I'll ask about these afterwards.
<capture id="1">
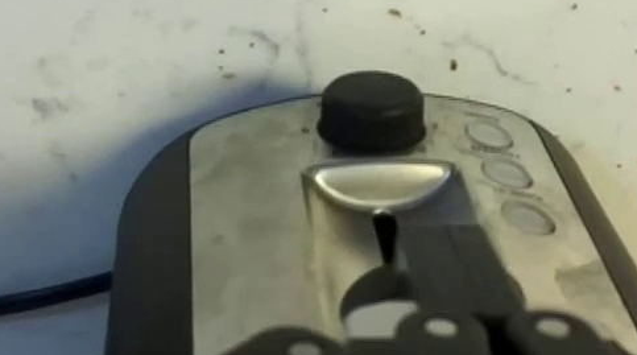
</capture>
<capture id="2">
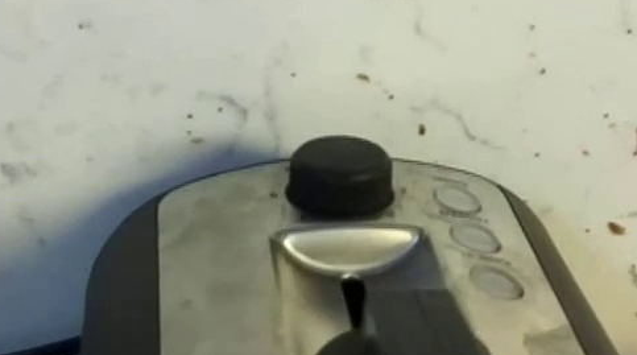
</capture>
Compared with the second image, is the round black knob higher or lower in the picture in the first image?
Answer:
higher
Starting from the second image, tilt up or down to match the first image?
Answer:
down
